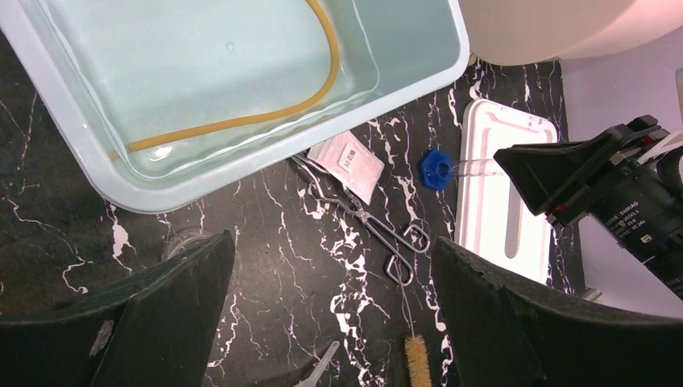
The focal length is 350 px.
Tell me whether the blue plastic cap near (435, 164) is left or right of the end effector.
right
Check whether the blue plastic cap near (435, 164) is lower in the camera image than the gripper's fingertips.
no
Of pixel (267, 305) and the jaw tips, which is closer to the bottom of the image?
pixel (267, 305)
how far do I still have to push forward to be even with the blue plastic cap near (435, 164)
24.7cm
